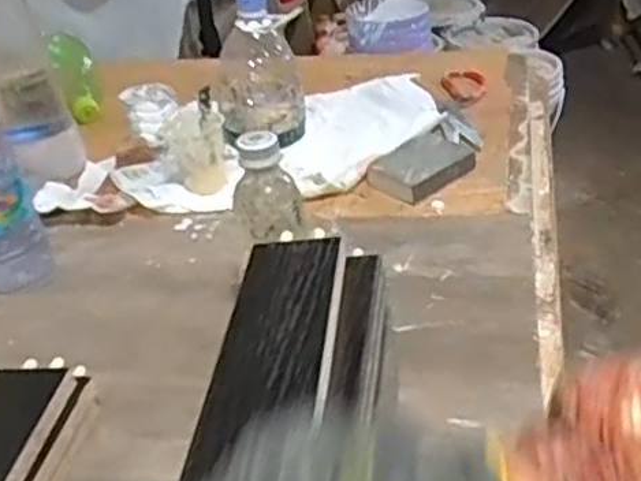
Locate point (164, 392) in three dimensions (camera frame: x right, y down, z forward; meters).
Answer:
(-0.116, 0.115, 0.613)

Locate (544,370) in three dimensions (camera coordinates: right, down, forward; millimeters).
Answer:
(169, 99, 577)

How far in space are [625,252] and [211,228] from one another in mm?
1541

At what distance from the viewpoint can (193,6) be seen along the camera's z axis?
1.64 meters

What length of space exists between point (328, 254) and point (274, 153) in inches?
5.30

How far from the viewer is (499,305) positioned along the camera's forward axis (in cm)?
63.6

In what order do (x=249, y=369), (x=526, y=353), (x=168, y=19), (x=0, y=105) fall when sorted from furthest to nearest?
(x=168, y=19) → (x=0, y=105) → (x=526, y=353) → (x=249, y=369)

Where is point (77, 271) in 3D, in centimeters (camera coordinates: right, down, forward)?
(-22.6, 2.9, 77.3)

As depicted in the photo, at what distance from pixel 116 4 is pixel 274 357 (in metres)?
1.36

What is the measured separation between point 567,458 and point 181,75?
920mm

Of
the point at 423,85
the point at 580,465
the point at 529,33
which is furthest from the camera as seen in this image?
the point at 529,33

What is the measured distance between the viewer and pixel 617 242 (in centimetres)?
205.3

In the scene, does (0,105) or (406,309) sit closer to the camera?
(406,309)

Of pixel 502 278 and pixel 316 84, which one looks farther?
pixel 316 84

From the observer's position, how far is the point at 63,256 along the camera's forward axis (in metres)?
0.80

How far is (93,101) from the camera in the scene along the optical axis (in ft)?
3.47

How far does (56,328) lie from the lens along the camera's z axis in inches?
27.29

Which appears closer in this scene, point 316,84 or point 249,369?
point 249,369

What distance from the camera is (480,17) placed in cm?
265.0

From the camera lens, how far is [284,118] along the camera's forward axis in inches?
35.73

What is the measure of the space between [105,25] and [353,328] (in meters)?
1.35

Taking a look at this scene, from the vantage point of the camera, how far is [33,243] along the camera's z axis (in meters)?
0.75

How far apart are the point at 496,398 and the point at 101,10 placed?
131.2 centimetres
